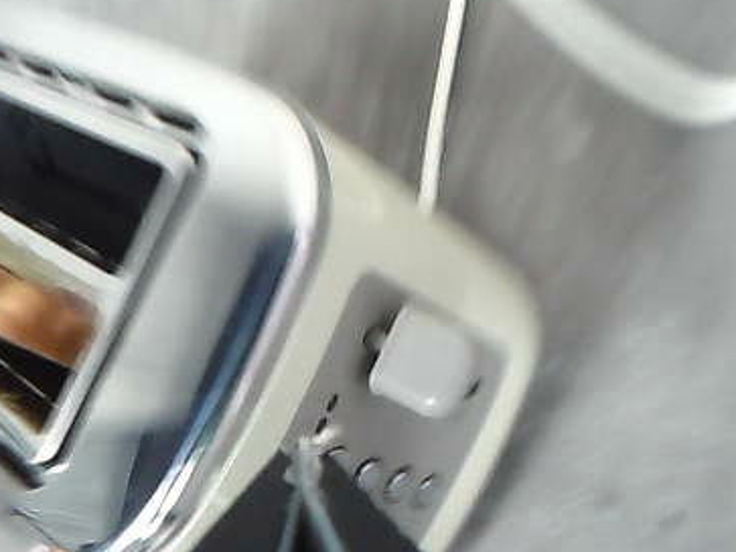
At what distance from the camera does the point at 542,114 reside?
41.3 centimetres

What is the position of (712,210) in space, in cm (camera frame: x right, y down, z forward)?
(13.2, -2.5, 36.1)

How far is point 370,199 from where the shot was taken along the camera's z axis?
0.826 ft

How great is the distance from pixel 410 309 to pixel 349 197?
3.8 centimetres

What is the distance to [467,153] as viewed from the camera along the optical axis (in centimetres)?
42.8

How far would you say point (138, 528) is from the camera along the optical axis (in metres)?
0.237

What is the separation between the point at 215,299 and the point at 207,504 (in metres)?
0.054

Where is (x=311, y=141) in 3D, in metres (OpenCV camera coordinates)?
(-0.015, -0.035, 0.239)

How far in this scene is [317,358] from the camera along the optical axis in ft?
0.808

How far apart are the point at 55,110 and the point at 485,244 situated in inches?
7.74

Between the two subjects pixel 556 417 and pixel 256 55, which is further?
pixel 256 55

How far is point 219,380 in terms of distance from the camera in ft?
0.776

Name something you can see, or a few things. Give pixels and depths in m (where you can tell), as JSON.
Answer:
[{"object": "white power cord", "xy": [613, 51]}, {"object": "lever", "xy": [426, 362], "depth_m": 0.251}]

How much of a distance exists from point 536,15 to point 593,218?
106 millimetres

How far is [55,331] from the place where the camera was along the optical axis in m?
0.264

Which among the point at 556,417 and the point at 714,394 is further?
the point at 556,417

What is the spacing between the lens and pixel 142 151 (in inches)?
10.43

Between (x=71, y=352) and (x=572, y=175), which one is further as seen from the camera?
(x=572, y=175)
